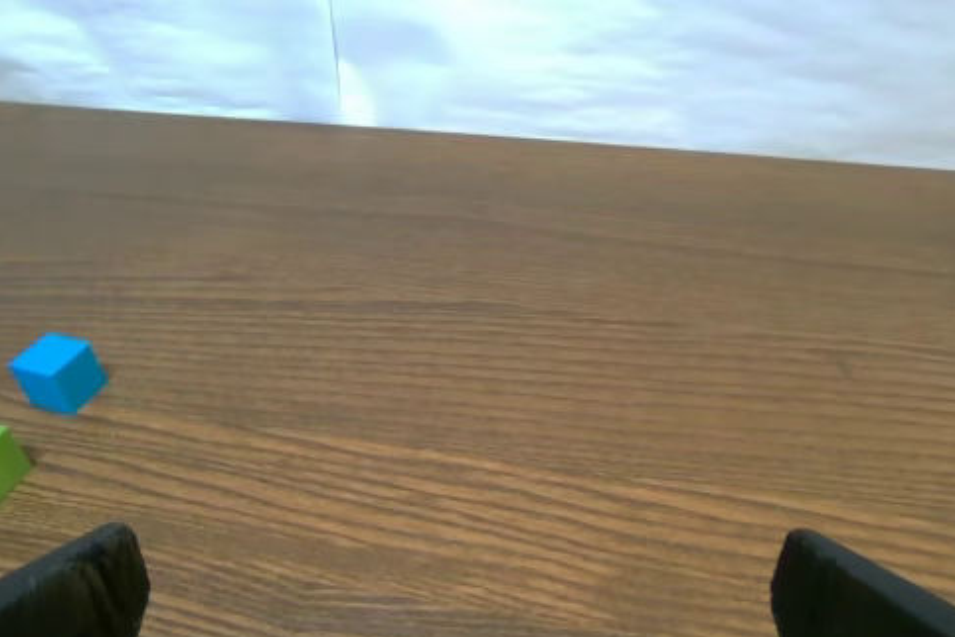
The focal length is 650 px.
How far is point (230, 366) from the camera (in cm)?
34.4
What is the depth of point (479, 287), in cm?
39.8
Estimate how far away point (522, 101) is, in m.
0.556
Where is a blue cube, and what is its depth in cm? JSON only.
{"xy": [58, 372], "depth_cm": 30.3}
